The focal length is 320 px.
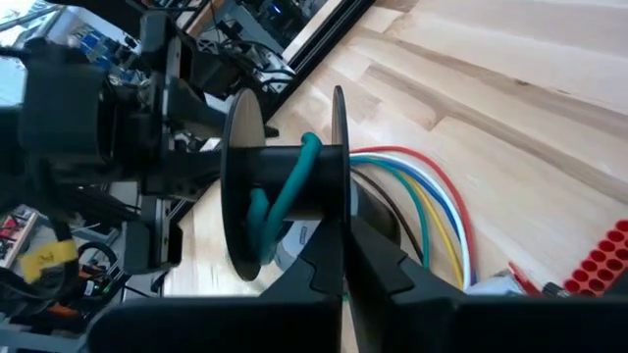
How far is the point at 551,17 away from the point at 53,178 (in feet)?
1.47

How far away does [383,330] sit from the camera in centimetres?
6.4

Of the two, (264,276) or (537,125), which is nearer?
(537,125)

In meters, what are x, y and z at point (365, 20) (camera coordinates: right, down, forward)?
(0.094, -0.275, 0.566)

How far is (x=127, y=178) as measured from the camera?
210mm

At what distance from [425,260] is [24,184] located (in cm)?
29.2

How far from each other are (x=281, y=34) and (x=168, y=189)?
2.51m

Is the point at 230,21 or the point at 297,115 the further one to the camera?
the point at 230,21

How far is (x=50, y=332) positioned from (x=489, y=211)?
3394 millimetres

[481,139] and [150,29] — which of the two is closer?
[150,29]

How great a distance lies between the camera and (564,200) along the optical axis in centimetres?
23.0

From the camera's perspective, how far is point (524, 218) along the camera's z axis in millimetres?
242

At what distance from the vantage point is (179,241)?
0.25 meters

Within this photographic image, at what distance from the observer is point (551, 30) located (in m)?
0.30

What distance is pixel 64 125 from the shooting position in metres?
0.16

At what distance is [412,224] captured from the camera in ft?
0.99

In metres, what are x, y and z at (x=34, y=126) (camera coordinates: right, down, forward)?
(-0.140, -0.024, 0.159)
